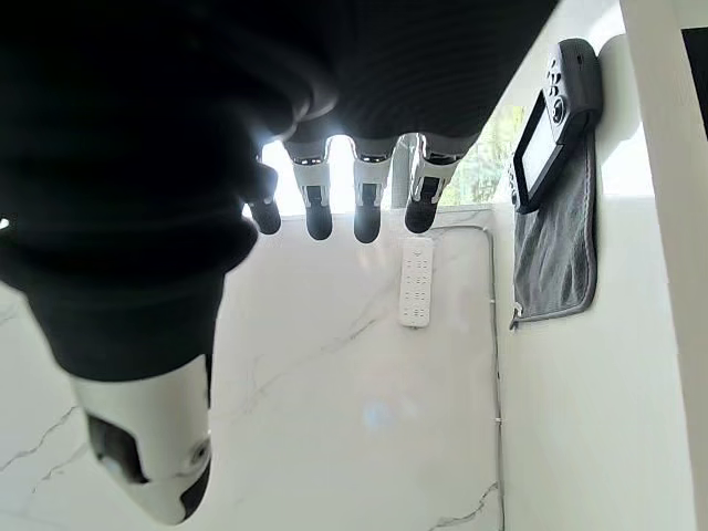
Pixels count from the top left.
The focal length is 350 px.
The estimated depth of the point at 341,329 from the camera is 85.2 cm.
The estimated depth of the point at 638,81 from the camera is 28.0 cm.
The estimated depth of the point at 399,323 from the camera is 82.3 cm.
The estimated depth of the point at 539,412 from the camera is 56.1 cm.
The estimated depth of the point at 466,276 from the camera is 80.4 cm.
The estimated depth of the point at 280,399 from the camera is 85.5 cm.
